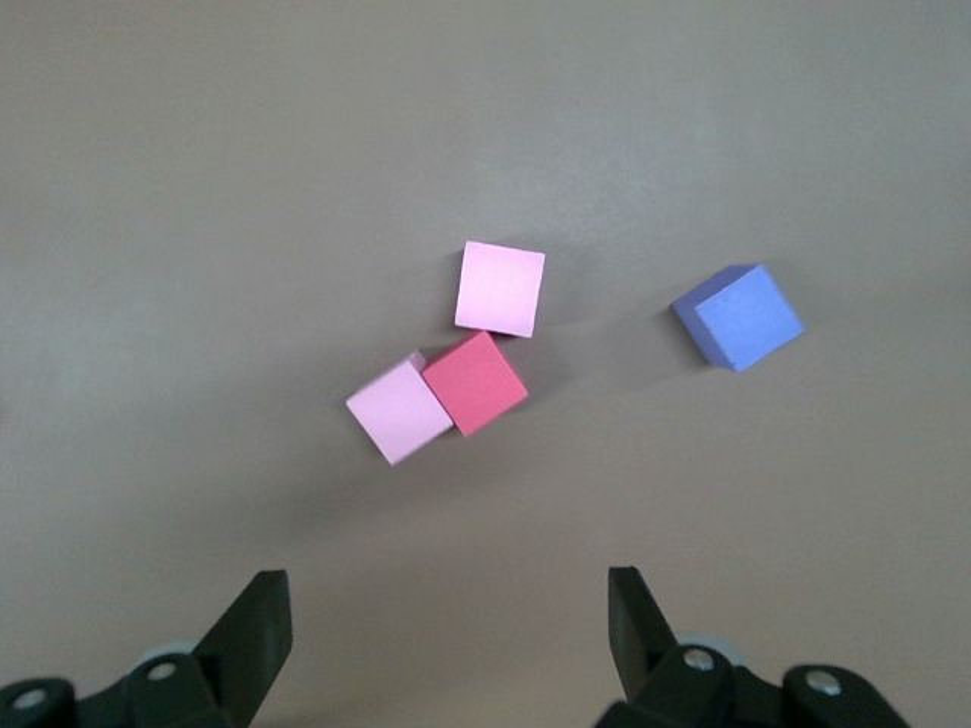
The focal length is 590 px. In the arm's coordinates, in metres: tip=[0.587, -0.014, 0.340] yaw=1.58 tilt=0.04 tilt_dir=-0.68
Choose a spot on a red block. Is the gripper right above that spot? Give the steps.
Red block: at (474, 379)
Going straight down, the gripper lands at: (480, 390)
Error right in the image: about -0.004 m
Error up in the image: about 0.009 m
Image right, in the arm's axes = (cos(yaw), sin(yaw)) = (cos(1.58), sin(1.58)) = (-0.009, 1.000)
Image up, in the arm's axes = (-sin(yaw), cos(yaw)) = (-1.000, -0.009)
Move = error right * image right + error up * image up = -0.004 * (-0.009, 1.000) + 0.009 * (-1.000, -0.009) = (-0.009, -0.004) m
Goal = tip + move = (0.587, -0.014) + (-0.009, -0.004) = (0.578, -0.018) m
Distance to move = sqrt((-0.009)^2 + (-0.004)^2) = 0.010 m
Lined up (within 0.02 m)? 0.010 < 0.02, so yes
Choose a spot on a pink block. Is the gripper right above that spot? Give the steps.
Pink block: at (501, 276)
Going straight down, the gripper lands at: (480, 390)
Error right in the image: about 0.017 m
Error up in the image: about 0.085 m
Image right, in the arm's axes = (cos(yaw), sin(yaw)) = (cos(1.58), sin(1.58)) = (-0.009, 1.000)
Image up, in the arm's axes = (-sin(yaw), cos(yaw)) = (-1.000, -0.009)
Move = error right * image right + error up * image up = 0.017 * (-0.009, 1.000) + 0.085 * (-1.000, -0.009) = (-0.085, 0.016) m
Goal = tip + move = (0.587, -0.014) + (-0.085, 0.016) = (0.502, 0.002) m
Distance to move = sqrt((-0.085)^2 + 0.016^2) = 0.086 m
Lined up (within 0.02 m)? 0.086 >= 0.02, so no
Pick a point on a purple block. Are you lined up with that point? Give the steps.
Purple block: at (736, 314)
Going straight down, the gripper lands at: (480, 390)
Error right in the image: about 0.191 m
Error up in the image: about 0.055 m
Image right, in the arm's axes = (cos(yaw), sin(yaw)) = (cos(1.58), sin(1.58)) = (-0.009, 1.000)
Image up, in the arm's axes = (-sin(yaw), cos(yaw)) = (-1.000, -0.009)
Move = error right * image right + error up * image up = 0.191 * (-0.009, 1.000) + 0.055 * (-1.000, -0.009) = (-0.057, 0.191) m
Goal = tip + move = (0.587, -0.014) + (-0.057, 0.191) = (0.530, 0.177) m
Distance to move = sqrt((-0.057)^2 + 0.191^2) = 0.199 m
Lined up (within 0.02 m)? 0.199 >= 0.02, so no
